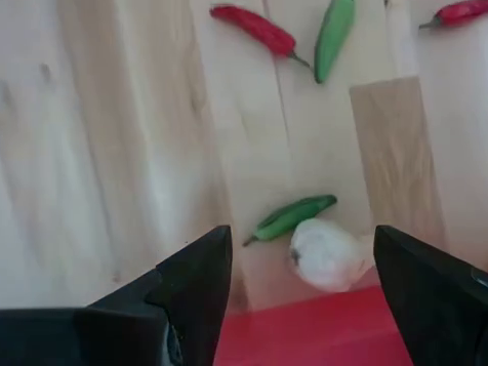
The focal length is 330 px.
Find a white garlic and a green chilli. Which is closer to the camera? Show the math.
White garlic: at (329, 253), depth ≈ 17.5 cm
Green chilli: at (291, 217), depth ≈ 19.9 cm
Compare the depths: 17.5 < 19.9
Answer: white garlic
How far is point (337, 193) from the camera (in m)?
0.211
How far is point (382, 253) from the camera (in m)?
0.098
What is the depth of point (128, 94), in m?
0.203
